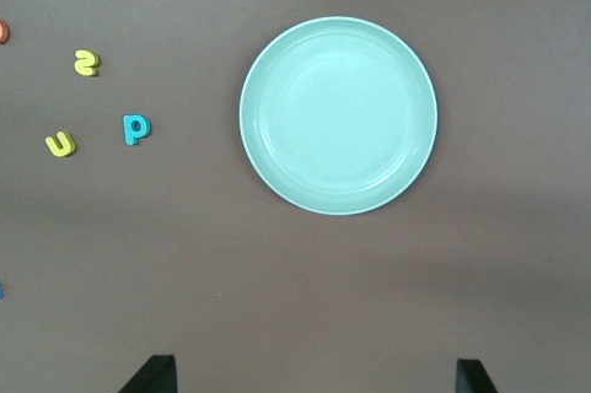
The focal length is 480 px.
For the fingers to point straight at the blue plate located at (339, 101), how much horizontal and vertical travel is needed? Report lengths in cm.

0.1 centimetres right / 11.9 centimetres up

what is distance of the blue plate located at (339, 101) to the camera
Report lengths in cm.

49.4 centimetres

